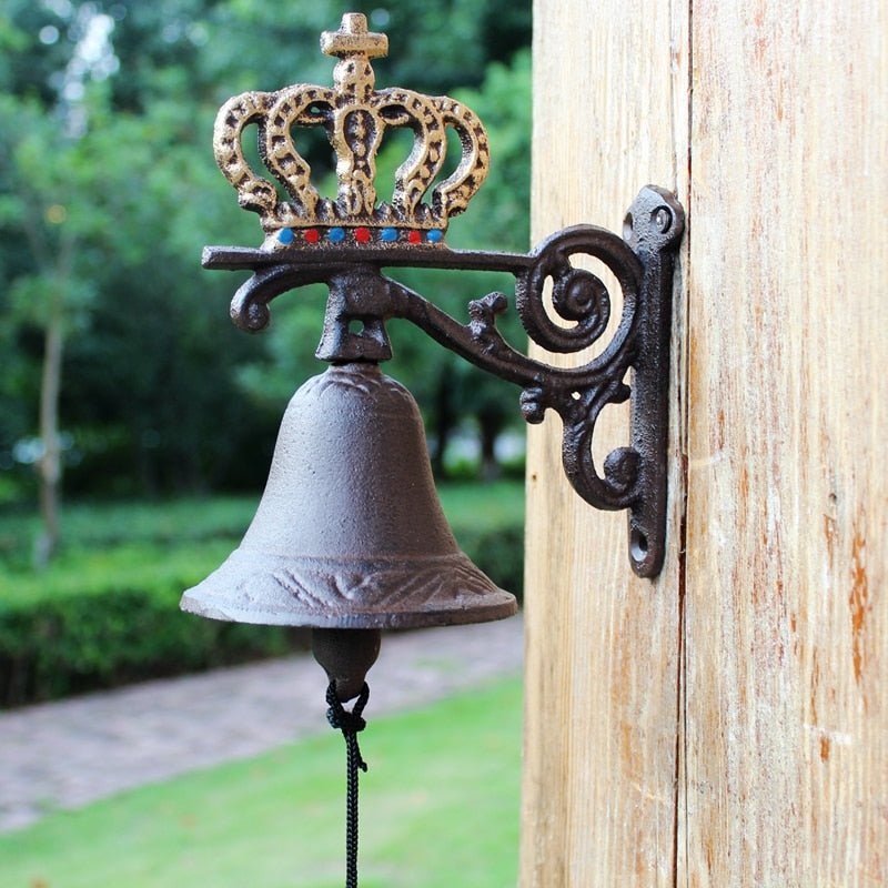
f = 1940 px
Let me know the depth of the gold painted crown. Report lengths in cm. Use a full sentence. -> The gold painted crown is at a depth of 69.7 cm.
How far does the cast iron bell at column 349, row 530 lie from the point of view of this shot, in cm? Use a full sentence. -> The cast iron bell at column 349, row 530 is at a depth of 70.9 cm.
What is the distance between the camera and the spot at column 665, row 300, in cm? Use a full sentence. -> The spot at column 665, row 300 sits 72.4 cm from the camera.
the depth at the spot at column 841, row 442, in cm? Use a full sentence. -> In camera coordinates, the spot at column 841, row 442 has a depth of 63.4 cm.
